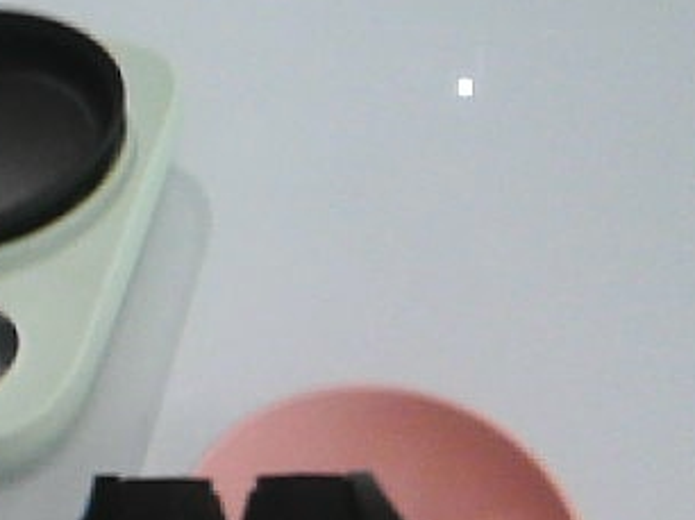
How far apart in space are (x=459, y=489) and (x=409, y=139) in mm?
241

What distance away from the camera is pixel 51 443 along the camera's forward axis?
0.417 m

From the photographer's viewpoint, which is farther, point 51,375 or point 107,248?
point 107,248

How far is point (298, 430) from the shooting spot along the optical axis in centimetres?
40.8

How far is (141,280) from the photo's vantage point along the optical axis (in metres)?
0.525

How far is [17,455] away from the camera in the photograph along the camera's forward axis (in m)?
0.404

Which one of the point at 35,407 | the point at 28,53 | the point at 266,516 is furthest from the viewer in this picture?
the point at 28,53

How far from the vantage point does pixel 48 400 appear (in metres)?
0.402

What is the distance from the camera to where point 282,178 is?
22.81 inches

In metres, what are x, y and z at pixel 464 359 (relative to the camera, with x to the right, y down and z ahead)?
(0.051, 0.044, 0.500)

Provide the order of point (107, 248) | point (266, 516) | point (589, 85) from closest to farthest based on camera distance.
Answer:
point (266, 516) → point (107, 248) → point (589, 85)

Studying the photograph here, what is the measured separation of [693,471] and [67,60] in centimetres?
33.5

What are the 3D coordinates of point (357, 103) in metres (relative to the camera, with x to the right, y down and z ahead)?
(0.005, -0.087, 0.625)

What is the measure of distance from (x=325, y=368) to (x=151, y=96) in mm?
156

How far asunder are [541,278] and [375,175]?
0.102 m

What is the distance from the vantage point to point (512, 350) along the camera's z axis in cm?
50.5

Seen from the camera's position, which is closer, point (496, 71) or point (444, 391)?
point (444, 391)

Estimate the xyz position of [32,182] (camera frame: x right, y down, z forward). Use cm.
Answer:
(-13.9, -3.4, 48.4)

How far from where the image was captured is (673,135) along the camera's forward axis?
2.006ft

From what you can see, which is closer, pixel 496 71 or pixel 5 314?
pixel 5 314

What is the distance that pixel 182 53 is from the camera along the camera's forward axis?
2.142 feet

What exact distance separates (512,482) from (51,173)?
0.238 metres

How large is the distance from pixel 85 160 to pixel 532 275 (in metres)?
0.214
